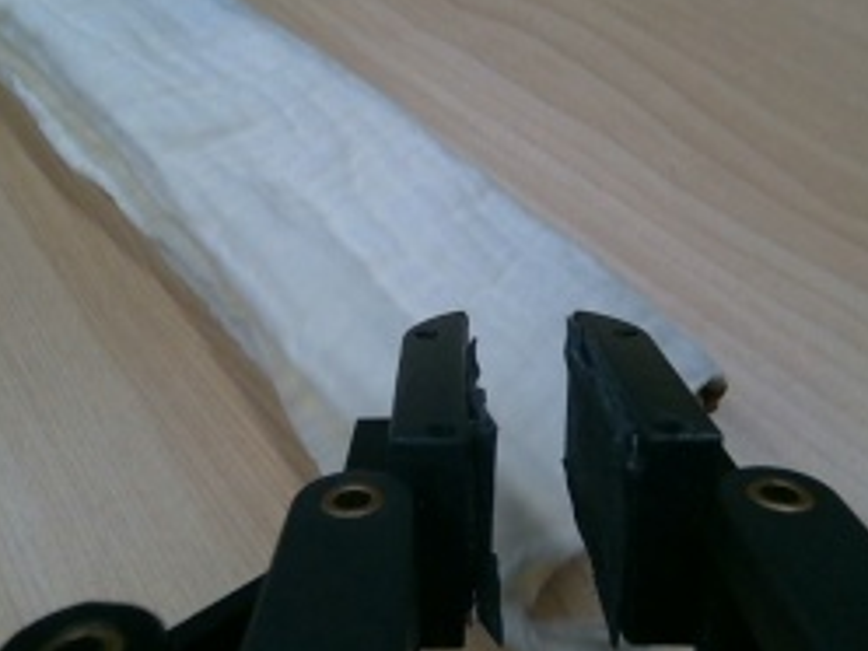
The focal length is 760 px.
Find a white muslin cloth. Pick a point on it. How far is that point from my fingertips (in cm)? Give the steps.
Where the fingertips would meet: at (514, 366), depth ~ 11.2 cm
White muslin cloth: at (337, 236), depth ~ 17.7 cm
Ahead = object depth - fingertip depth = 17.7 - 11.2 = 6.5 cm
Right of the fingertips ~ -3.6 cm
Down from the fingertips ~ -2.6 cm
Total distance = sqrt(ahead**2 + right**2 + down**2) = sqrt(6.5**2 + (-3.6)**2 + (-2.6)**2) = 7.9 cm
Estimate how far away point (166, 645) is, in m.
0.059
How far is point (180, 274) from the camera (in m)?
0.191
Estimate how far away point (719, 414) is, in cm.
15.9
